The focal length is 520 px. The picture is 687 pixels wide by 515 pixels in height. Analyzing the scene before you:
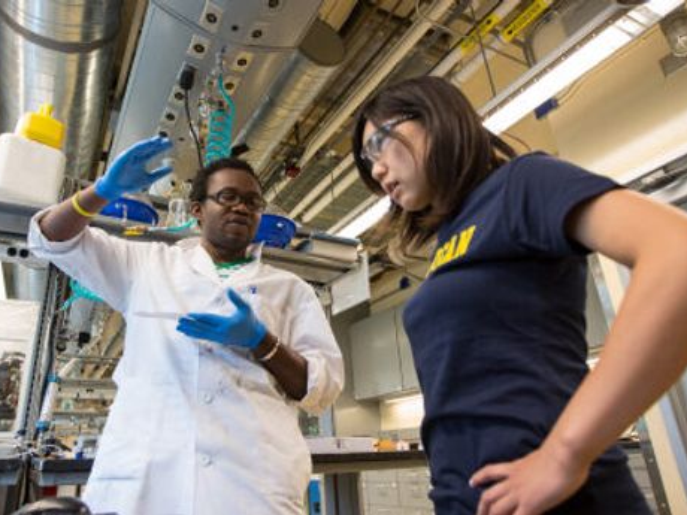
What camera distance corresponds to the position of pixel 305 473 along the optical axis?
1136mm

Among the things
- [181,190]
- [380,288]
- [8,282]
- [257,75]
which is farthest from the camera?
[380,288]

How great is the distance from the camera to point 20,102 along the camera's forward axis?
2162 mm

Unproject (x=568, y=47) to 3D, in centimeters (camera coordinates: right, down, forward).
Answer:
(88, -84, 217)

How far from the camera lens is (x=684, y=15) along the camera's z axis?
250cm

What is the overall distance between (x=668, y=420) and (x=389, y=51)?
231 centimetres

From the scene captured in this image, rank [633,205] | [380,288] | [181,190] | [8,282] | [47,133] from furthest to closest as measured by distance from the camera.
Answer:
[380,288] → [8,282] → [181,190] → [47,133] → [633,205]

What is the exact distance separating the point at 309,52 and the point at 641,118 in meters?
1.86

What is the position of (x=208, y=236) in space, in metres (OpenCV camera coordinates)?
(-0.37, -0.06, 1.38)

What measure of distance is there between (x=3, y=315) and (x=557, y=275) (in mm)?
2486

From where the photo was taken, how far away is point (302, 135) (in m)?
3.94

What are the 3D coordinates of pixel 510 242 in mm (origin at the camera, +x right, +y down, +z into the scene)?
(199, -18, 652)

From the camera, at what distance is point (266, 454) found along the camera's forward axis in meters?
1.06

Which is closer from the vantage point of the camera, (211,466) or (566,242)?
(566,242)

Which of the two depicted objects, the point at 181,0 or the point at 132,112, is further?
the point at 132,112

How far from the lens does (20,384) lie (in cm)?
223

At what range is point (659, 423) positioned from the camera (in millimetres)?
2606

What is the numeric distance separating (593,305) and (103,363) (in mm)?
3708

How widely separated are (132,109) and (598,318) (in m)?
3.47

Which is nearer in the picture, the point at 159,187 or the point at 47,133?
the point at 47,133

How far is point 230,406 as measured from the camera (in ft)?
3.57

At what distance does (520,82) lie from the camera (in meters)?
2.33

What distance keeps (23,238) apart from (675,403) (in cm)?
277
